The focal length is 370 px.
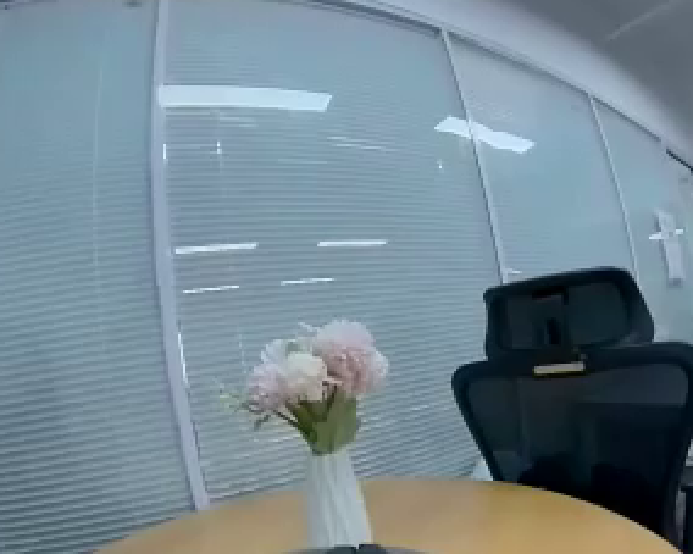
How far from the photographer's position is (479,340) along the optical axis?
1197mm

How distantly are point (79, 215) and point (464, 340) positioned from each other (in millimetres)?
1175

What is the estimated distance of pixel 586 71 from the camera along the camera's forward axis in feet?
6.861

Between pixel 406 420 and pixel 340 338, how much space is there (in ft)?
2.584

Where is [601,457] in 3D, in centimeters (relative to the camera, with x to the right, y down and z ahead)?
(53.5, 35.0, 60.7)

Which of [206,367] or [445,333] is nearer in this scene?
[206,367]

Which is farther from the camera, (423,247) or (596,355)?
(423,247)

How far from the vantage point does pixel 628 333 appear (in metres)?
0.582

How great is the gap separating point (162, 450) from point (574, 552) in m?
0.871

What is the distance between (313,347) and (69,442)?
0.788 m

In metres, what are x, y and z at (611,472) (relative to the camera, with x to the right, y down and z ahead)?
(0.566, 0.385, 0.599)

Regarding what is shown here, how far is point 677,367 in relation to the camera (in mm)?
506

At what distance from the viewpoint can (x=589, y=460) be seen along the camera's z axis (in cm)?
62.4

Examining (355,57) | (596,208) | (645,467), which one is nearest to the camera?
(645,467)

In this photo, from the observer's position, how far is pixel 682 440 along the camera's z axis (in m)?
0.504

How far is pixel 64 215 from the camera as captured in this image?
829 millimetres

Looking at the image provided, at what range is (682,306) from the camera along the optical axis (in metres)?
2.056

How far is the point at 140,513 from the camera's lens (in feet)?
2.300

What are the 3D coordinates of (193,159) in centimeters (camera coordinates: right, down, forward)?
(-40.9, -32.9, 98.3)

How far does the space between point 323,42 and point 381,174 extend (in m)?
0.544

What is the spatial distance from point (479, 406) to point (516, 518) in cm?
28.5

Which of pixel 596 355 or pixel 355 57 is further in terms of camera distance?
pixel 355 57

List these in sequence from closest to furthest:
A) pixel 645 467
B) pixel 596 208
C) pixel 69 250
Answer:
pixel 645 467 → pixel 69 250 → pixel 596 208
